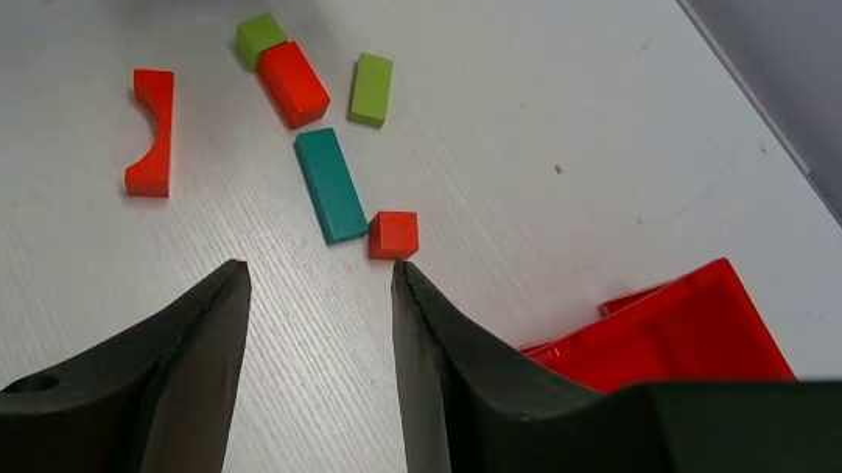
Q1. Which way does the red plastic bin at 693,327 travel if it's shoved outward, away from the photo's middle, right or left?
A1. right

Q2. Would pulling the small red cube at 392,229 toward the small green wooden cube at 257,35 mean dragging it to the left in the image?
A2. yes

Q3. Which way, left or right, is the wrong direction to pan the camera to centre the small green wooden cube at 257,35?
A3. right

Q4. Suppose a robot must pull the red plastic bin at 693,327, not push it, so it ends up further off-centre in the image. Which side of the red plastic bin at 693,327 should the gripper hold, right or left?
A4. right

